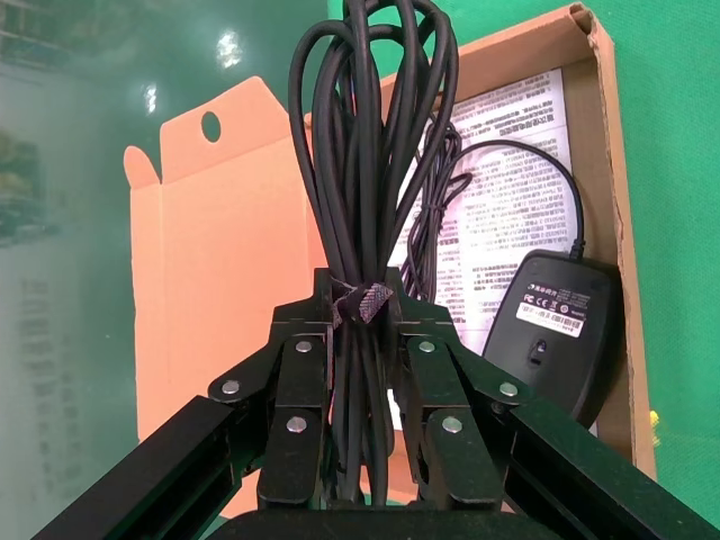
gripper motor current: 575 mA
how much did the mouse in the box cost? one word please unknown
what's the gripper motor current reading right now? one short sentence the gripper motor current is 575 mA.
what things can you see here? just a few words bundled black cable, cardboard box, black mouse, printed paper, gripper
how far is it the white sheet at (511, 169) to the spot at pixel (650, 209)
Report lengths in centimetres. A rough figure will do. 7
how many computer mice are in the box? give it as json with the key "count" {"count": 1}
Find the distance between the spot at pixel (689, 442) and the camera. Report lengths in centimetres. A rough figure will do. 22
